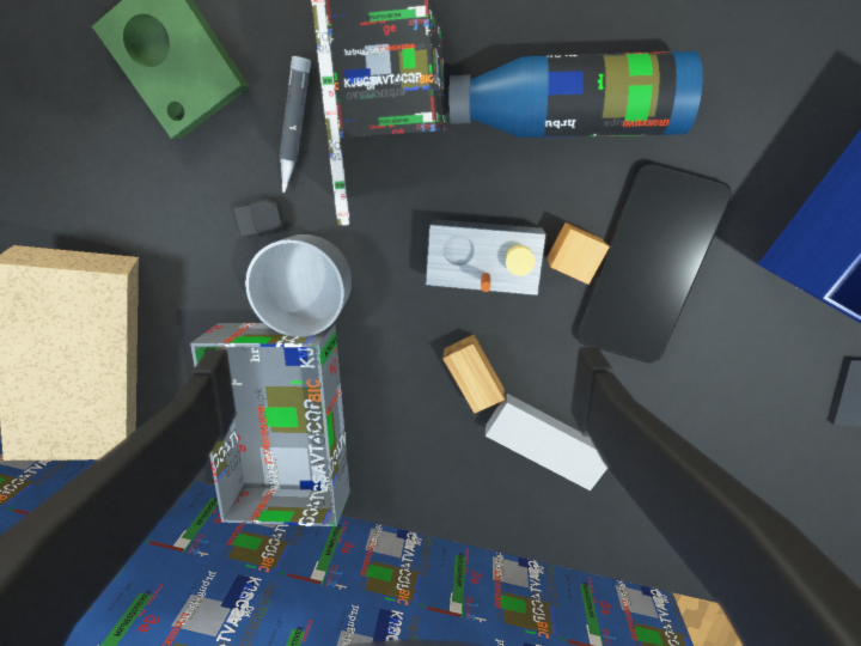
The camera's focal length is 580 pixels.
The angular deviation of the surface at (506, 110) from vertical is 59°.
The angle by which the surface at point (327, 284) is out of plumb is 90°.
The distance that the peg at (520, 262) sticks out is 1.1 centimetres.
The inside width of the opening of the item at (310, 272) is 7.0 centimetres.
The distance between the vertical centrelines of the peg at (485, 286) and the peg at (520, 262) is 2.7 centimetres.
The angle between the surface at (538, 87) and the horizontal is 11°.
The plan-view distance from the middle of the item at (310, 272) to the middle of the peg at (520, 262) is 16.6 centimetres.
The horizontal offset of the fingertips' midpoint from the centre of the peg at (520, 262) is 5.0 centimetres.
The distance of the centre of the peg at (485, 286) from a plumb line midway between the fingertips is 3.7 centimetres.
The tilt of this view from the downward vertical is 19°.
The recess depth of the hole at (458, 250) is 0.5 centimetres.
